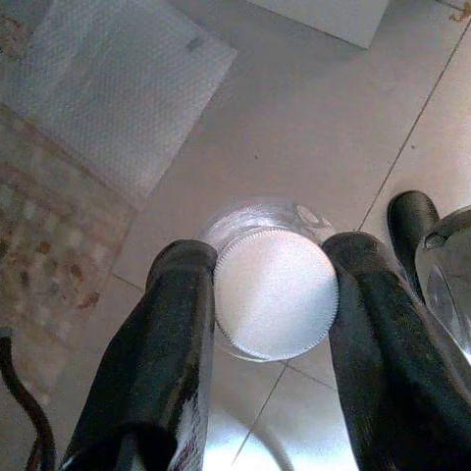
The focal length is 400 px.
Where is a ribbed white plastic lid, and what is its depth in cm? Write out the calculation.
Position in the image: (276, 287)
Edge pixels: (276, 229), (276, 359)
Apparent span = 359 − 229 = 130 px
True span ≈ 2.9 cm
Depth = focal length × true span ÷ apparent span = 400 × 2.9 ÷ 130 = 8.9 cm
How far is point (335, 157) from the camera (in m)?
0.60
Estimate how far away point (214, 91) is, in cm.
60.9
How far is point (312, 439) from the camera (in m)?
0.68
